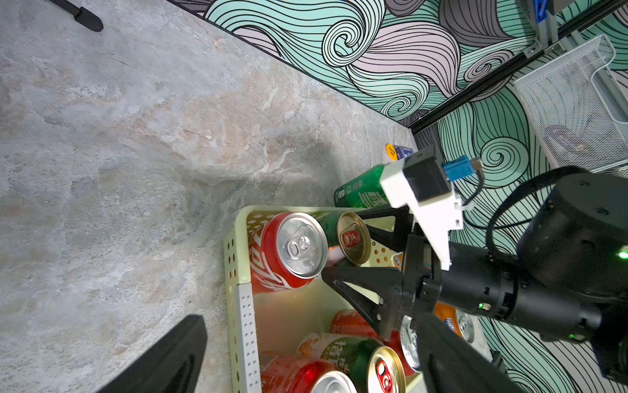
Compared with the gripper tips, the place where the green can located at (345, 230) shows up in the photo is higher.
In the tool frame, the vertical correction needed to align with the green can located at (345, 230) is 4.2 centimetres down.
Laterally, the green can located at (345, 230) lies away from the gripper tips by 3.7 centimetres right.
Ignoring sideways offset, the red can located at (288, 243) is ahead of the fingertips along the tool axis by 8.6 centimetres.
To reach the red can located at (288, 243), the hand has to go left.
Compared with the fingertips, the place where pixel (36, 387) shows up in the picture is lower.
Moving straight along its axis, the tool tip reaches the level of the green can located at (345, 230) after 13.0 centimetres.
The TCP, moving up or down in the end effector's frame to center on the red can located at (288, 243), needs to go 2.5 centimetres down.
